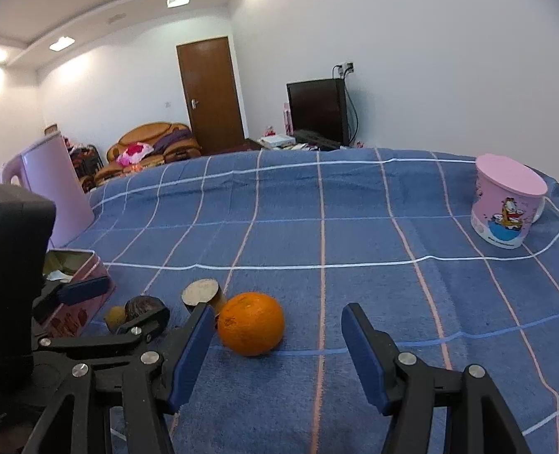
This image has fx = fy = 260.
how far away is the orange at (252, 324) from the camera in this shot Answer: 5.9 in
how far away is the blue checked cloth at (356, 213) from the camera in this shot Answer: 12.2 in
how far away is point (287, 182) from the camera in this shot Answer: 13.7 in
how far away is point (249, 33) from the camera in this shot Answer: 105.0 in
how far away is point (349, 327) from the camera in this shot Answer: 3.9 in
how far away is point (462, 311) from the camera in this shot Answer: 6.2 in
